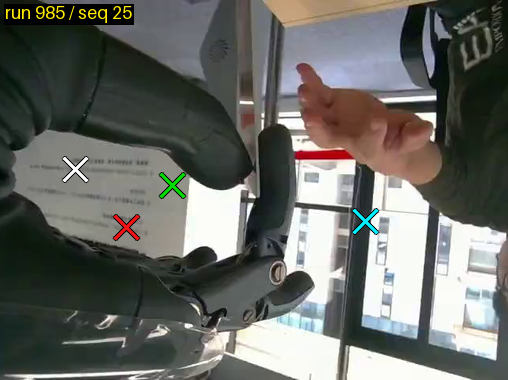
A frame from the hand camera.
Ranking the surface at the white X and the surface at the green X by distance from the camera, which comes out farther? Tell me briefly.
The surface at the white X, by depth.
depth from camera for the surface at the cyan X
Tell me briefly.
Somewhere near 3.18 metres.
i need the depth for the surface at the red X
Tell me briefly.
Somewhere near 3.33 metres.
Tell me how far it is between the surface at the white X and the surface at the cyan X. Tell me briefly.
Straight line: 3.03 metres.
